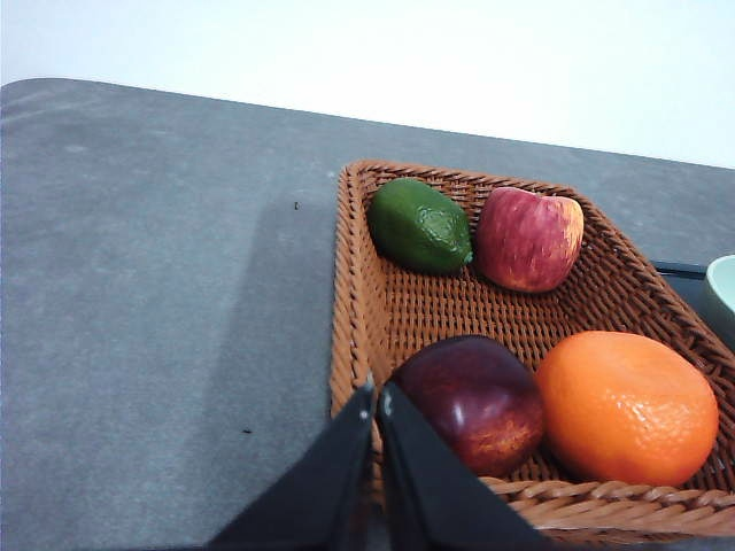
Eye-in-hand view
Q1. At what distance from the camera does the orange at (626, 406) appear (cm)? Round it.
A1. 21

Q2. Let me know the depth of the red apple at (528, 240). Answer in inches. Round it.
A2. 13

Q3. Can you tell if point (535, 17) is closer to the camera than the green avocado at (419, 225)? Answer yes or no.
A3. no

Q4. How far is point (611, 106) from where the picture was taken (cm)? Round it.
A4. 73

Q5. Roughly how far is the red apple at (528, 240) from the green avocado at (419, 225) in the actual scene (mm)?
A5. 71

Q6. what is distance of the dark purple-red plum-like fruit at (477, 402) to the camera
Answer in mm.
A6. 199

